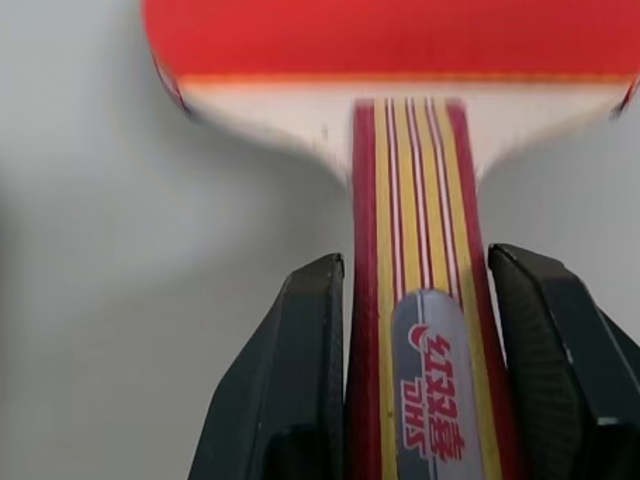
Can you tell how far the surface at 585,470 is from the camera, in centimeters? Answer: About 6 cm from the camera.
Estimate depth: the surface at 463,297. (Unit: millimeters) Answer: Around 86 mm.
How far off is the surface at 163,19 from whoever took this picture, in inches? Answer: Roughly 5 in from the viewpoint.
